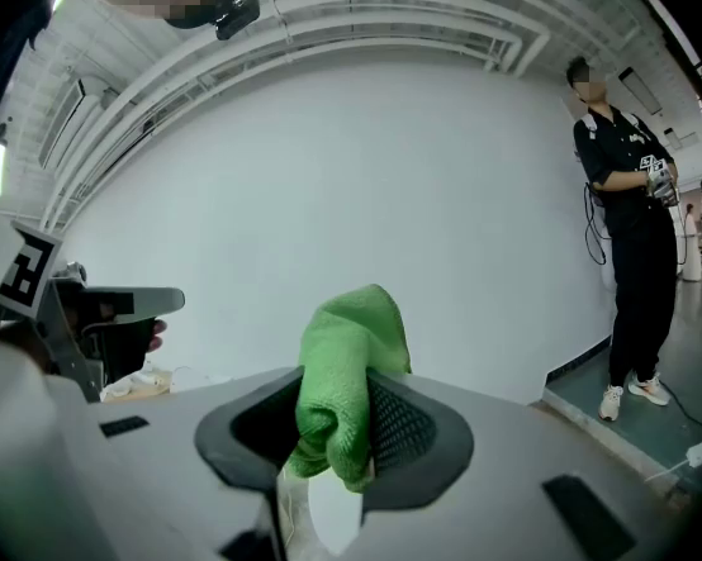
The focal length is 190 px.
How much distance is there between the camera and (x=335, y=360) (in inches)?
3.57

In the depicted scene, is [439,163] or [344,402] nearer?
[344,402]

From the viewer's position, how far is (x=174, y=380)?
2.265ft

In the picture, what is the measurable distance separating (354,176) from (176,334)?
1.41m

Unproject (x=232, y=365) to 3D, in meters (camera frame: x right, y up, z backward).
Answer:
(-0.652, -0.479, -0.906)

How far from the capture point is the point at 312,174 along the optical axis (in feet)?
2.86

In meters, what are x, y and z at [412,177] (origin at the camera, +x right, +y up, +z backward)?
(0.305, 0.497, -0.849)

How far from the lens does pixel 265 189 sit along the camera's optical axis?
88.4 cm

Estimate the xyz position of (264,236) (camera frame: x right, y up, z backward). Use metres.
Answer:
(-0.432, 0.222, -0.886)

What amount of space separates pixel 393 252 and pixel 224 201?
3.112 ft

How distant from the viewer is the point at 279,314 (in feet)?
2.91

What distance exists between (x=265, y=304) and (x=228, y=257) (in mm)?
329

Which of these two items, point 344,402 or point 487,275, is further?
point 487,275

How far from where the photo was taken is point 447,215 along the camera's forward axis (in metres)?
0.84

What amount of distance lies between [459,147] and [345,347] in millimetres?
1202

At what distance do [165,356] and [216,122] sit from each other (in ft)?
5.48

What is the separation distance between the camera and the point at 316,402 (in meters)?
0.07

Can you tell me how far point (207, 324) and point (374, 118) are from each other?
4.873 ft

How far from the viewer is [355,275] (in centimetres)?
86.8

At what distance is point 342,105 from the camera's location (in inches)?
33.82
